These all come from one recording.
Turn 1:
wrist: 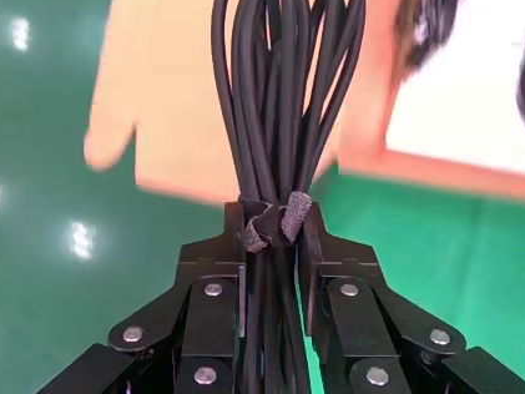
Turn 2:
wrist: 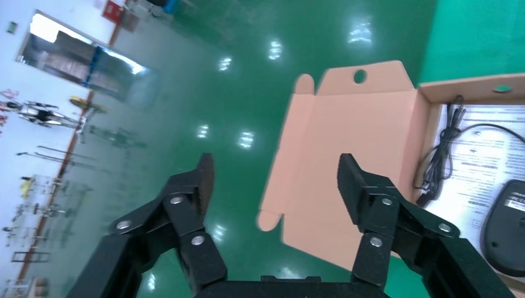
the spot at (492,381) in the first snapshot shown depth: 9.7 centimetres.
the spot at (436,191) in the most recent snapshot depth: 35.5 centimetres.
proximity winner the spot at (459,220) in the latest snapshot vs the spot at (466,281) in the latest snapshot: The spot at (466,281) in the latest snapshot.
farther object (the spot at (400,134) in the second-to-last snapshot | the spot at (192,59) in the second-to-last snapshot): The spot at (192,59) in the second-to-last snapshot.
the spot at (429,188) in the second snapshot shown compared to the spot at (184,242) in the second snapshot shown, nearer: The spot at (184,242) in the second snapshot shown.
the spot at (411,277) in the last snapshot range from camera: 35.3 centimetres.
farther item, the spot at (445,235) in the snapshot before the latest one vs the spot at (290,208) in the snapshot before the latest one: The spot at (445,235) in the snapshot before the latest one.
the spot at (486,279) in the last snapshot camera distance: 7.9 centimetres.
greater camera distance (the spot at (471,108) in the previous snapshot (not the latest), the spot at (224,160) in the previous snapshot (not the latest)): The spot at (224,160) in the previous snapshot (not the latest).
